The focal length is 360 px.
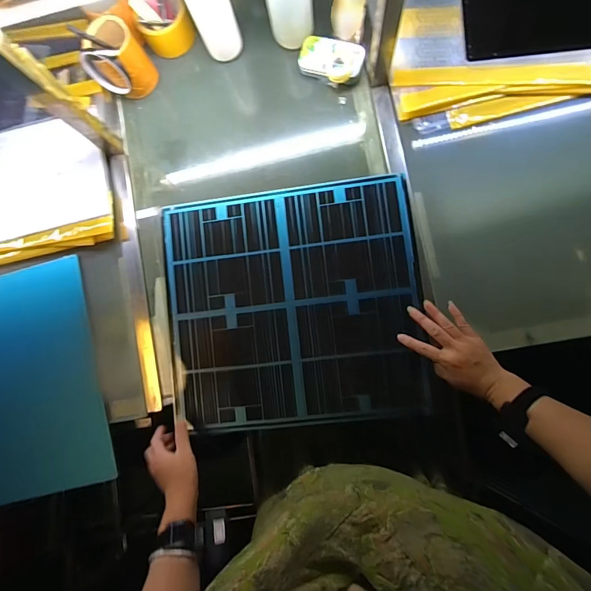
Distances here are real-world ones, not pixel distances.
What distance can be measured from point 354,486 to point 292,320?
1.051ft

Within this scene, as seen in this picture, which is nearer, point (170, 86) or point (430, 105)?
point (430, 105)

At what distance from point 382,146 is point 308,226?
0.638 feet

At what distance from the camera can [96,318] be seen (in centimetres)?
67.4

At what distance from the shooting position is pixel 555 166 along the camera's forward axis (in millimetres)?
669

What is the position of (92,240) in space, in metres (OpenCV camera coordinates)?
(-0.371, -0.101, 0.663)

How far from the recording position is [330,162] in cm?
66.3

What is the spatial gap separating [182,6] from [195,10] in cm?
3.3

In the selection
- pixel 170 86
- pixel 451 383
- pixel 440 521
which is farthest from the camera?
pixel 170 86

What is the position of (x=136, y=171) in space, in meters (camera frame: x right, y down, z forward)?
(-0.305, -0.237, 0.694)

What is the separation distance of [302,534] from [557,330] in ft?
1.914

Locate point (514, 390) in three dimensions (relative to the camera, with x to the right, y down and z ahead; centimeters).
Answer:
(31.2, 13.5, 51.6)

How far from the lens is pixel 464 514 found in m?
0.310

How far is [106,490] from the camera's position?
1.147 metres

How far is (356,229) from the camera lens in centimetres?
64.2

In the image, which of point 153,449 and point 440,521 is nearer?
point 440,521

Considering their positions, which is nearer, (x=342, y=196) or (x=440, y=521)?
(x=440, y=521)

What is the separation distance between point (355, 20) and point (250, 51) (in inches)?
8.02

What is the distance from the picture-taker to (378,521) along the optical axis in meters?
0.316

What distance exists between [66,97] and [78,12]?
22.1 cm

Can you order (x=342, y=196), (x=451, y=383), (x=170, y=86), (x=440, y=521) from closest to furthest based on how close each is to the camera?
(x=440, y=521)
(x=451, y=383)
(x=342, y=196)
(x=170, y=86)

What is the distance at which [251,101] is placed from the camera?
755 mm

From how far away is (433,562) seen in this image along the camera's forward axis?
0.888 ft
